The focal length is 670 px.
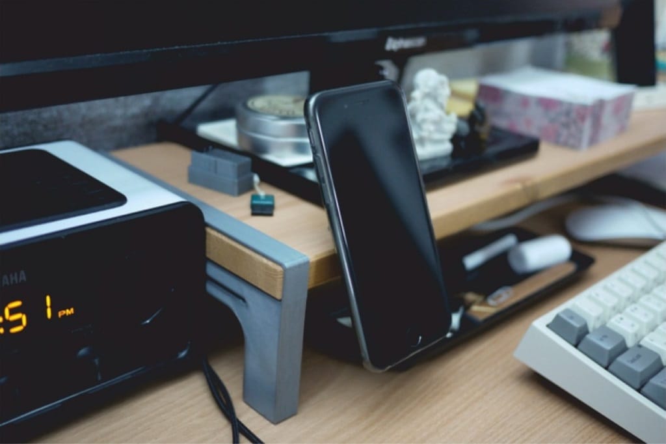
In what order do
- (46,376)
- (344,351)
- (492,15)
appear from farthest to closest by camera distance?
(492,15)
(344,351)
(46,376)

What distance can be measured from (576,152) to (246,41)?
1.24 ft

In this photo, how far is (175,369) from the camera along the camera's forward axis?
19.0 inches

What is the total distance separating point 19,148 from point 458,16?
0.45 metres

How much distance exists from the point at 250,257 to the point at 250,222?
0.06 meters

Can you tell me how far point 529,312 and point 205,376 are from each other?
310mm

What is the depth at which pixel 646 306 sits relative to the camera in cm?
54

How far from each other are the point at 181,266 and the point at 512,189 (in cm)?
30

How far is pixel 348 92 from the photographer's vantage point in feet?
1.52

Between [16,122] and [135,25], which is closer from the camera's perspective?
[135,25]

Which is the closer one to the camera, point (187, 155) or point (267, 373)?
point (267, 373)

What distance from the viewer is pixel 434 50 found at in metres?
0.69

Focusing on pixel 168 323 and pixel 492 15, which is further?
pixel 492 15

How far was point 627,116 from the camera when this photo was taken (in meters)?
0.78

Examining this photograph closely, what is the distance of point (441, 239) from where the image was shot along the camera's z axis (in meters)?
0.76

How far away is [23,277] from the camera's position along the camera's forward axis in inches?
14.7

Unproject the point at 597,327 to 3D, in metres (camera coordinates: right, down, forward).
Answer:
(0.21, 0.08, 0.52)

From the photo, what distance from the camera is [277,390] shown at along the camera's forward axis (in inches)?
17.7

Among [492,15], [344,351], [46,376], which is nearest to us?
[46,376]

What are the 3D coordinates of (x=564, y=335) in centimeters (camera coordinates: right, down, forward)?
(17, 9, 50)

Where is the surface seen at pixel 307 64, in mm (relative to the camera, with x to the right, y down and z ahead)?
(-21, -134, 568)

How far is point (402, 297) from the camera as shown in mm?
454

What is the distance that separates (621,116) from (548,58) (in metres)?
0.40
